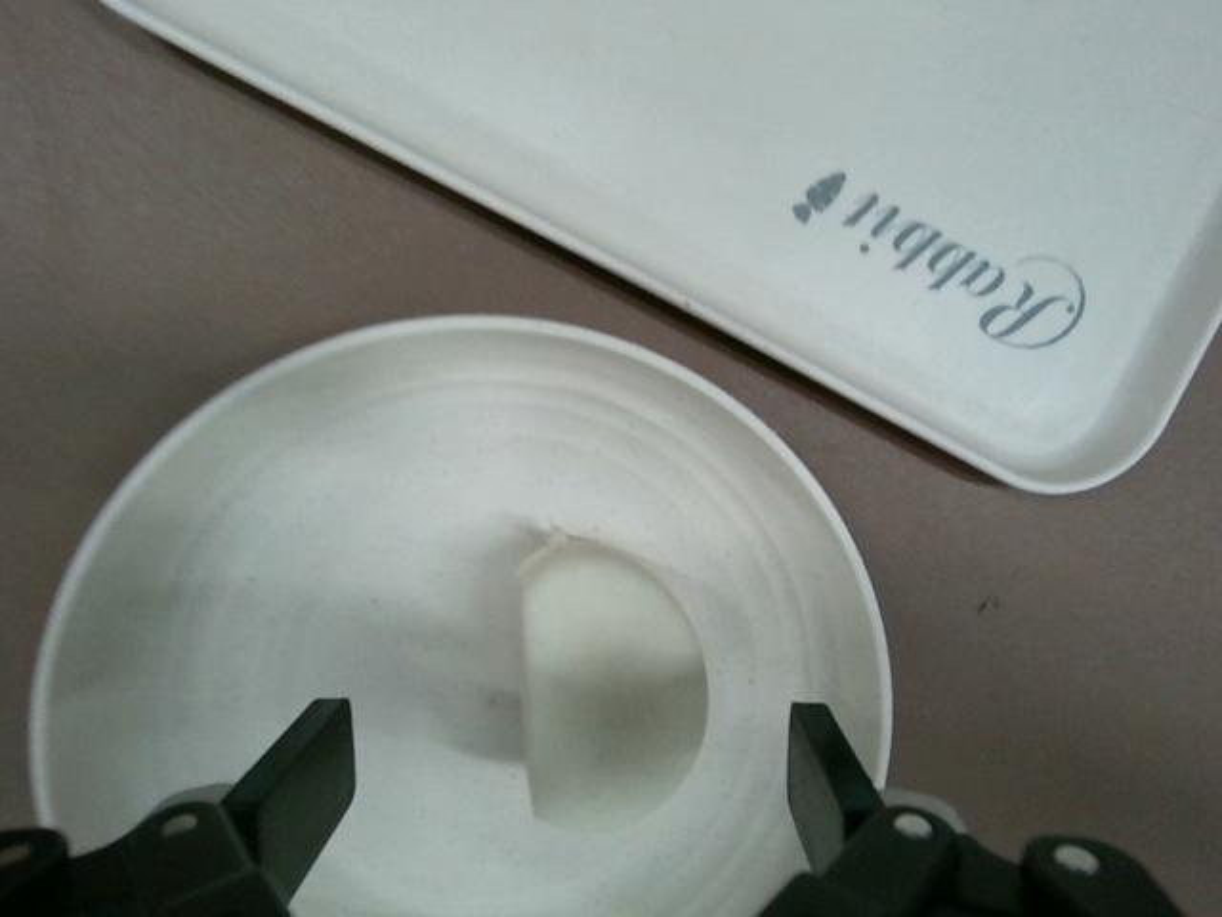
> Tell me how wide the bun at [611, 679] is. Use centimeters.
roughly 4.5 centimeters
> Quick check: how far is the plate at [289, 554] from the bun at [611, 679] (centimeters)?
roughly 8.3 centimeters
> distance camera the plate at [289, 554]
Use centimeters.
roughly 17.7 centimeters
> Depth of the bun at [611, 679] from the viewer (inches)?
roughly 6.7 inches
